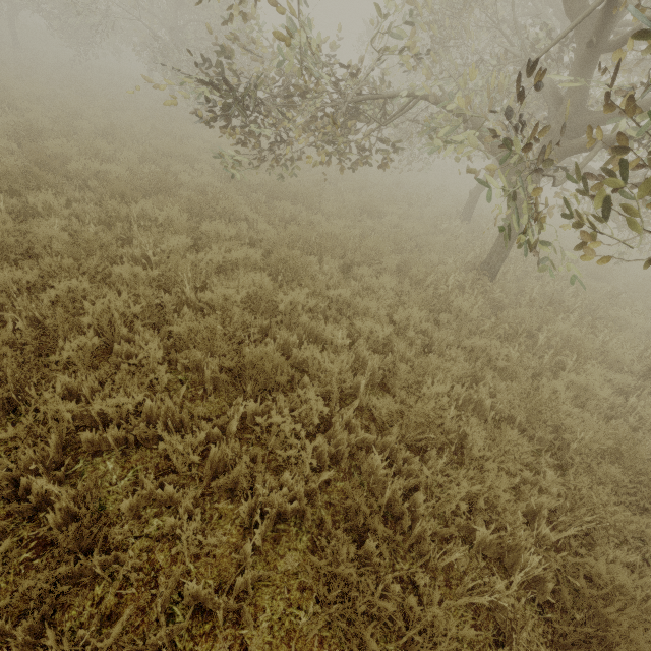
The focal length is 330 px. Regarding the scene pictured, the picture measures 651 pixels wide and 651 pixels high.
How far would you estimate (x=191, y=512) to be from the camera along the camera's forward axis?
2637 millimetres

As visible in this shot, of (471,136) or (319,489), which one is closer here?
(319,489)

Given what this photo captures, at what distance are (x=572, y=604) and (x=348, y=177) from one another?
14635mm

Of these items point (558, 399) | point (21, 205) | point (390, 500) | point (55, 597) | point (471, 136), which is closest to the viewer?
point (55, 597)

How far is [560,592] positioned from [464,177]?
25.7 m

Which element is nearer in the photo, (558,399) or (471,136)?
(471,136)

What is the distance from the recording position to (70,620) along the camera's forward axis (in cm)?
206

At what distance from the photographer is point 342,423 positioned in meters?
3.47

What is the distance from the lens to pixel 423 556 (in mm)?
2820

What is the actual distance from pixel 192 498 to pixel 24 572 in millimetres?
1077

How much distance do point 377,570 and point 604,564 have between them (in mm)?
1986

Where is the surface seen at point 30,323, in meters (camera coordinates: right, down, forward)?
(-3.34, -0.02, 3.68)

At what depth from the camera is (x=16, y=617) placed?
6.63 feet

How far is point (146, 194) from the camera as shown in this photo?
293 inches

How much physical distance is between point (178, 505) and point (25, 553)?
98cm

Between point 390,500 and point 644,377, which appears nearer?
point 390,500

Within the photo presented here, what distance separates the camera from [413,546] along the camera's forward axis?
291 cm

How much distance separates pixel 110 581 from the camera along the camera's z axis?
7.38 ft

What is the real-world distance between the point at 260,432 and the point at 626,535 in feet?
12.4

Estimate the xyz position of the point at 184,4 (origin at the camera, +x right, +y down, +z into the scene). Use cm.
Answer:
(-745, -1698, 1722)

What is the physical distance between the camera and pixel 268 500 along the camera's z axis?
8.67ft

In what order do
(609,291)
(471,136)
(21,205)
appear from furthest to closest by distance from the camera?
(609,291) > (21,205) > (471,136)

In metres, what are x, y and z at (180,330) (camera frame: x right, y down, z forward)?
(-1.63, 0.05, 3.66)
